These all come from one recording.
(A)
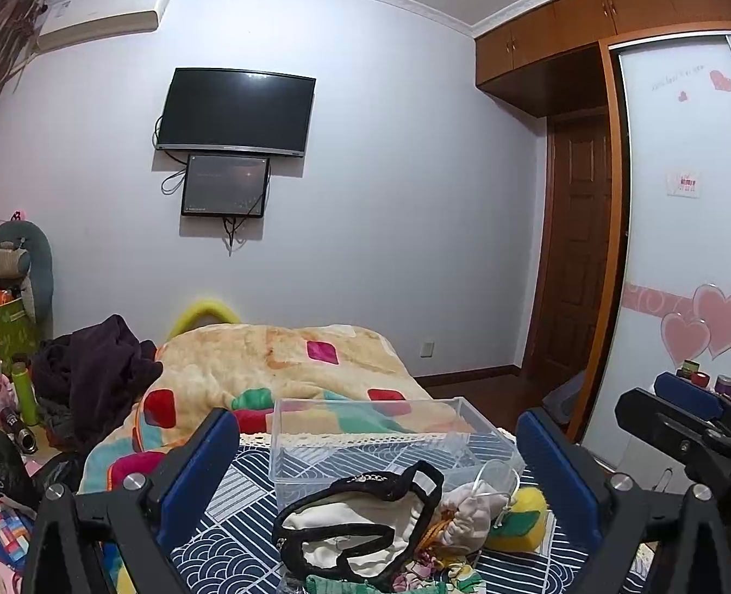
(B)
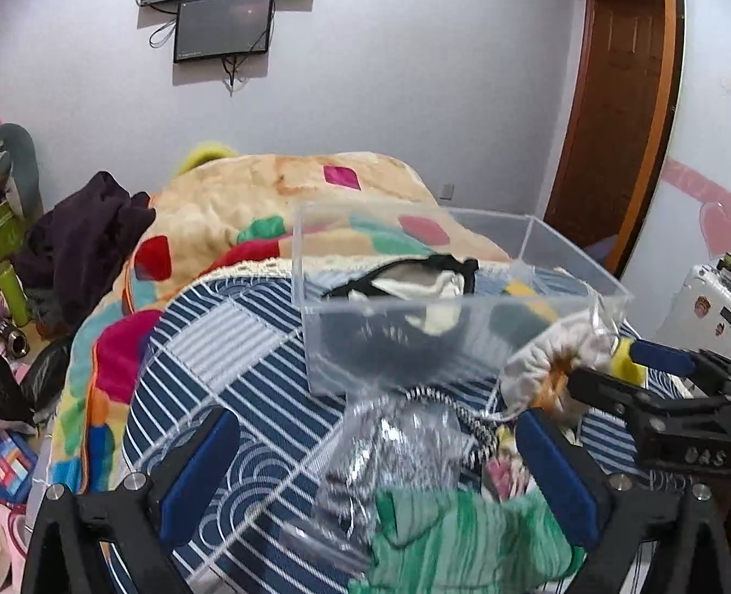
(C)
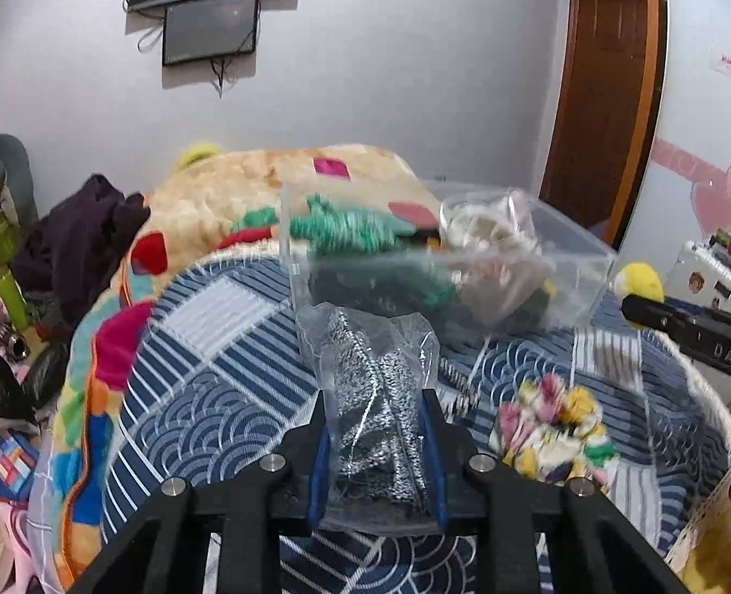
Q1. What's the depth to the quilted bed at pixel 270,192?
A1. The depth is 0.65 m.

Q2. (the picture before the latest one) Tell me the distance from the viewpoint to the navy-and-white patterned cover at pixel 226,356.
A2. I'd estimate 0.22 m.

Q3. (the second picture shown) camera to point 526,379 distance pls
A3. About 0.17 m from the camera.

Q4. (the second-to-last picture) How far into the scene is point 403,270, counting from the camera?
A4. The camera is 0.28 m from point 403,270.

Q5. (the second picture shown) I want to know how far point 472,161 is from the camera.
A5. 1.79 m.

